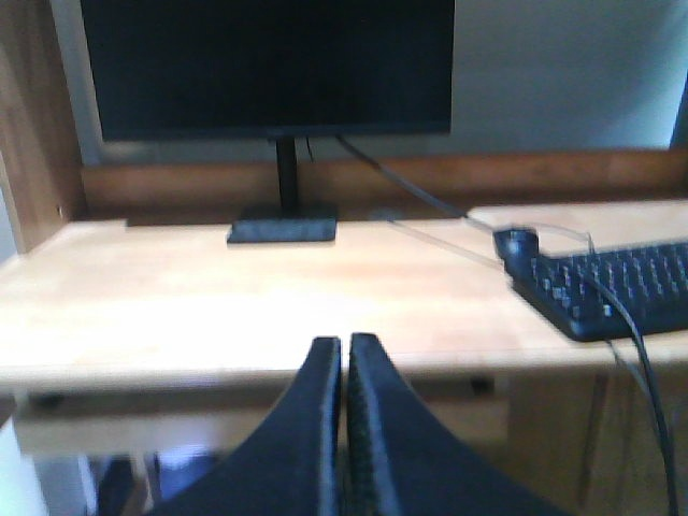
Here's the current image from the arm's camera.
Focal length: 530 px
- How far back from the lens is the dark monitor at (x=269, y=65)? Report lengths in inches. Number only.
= 31.5
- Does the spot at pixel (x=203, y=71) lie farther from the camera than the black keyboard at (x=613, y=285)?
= yes
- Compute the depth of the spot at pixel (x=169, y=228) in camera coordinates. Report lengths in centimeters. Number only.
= 91.3
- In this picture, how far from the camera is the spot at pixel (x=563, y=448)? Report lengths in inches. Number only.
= 26.6
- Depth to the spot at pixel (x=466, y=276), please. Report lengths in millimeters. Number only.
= 713
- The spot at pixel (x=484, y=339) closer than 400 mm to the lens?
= no
